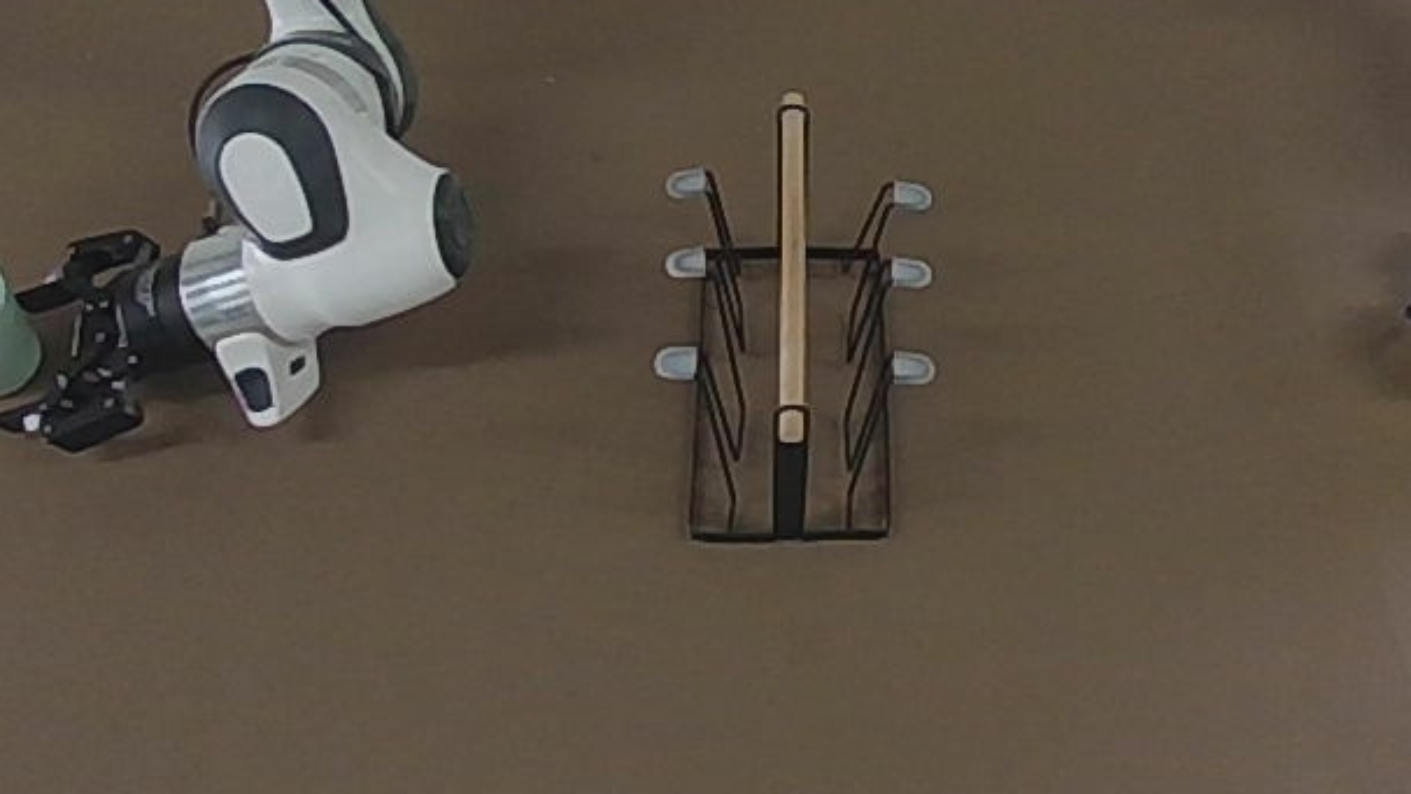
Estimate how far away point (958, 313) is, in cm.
105.1
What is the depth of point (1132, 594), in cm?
92.7
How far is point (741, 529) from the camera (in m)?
0.944
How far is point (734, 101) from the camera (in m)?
1.169
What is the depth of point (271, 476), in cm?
96.3
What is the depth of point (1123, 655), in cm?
90.3
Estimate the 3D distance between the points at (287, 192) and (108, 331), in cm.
20.6
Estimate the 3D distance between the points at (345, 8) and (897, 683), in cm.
56.0
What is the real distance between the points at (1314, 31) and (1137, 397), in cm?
40.6
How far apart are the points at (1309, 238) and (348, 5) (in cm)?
72.0
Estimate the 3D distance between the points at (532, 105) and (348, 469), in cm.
34.2
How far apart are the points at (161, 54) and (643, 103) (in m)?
0.401
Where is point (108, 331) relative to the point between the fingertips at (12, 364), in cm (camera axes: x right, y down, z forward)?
8.0, -2.4, -3.1
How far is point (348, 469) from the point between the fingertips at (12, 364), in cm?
24.5
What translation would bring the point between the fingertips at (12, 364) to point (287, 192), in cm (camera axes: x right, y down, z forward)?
23.5, -11.2, -13.4
